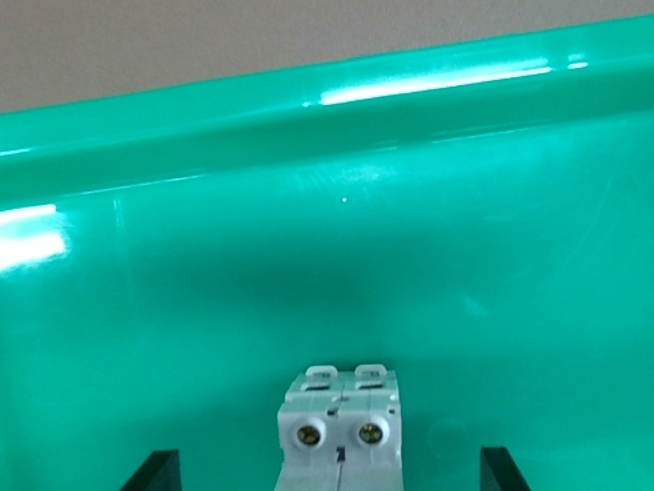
The depth of the green plastic tray at pixel <334, 124> is 16.6 cm.
In terms of distance to the camera, between the white rectangular circuit breaker at pixel <338, 483> and the spot at <516, 397> the larger belongs to the spot at <516, 397>.
The distance between the camera and the spot at <417, 427> comes out to 18.8 cm.
The z-distance from the camera to the spot at <382, 115> is 16.4 cm.
The spot at <353, 281> lies at roughly 18.6 cm from the camera.
The picture puts the spot at <486, 216> at a depth of 17.9 cm.
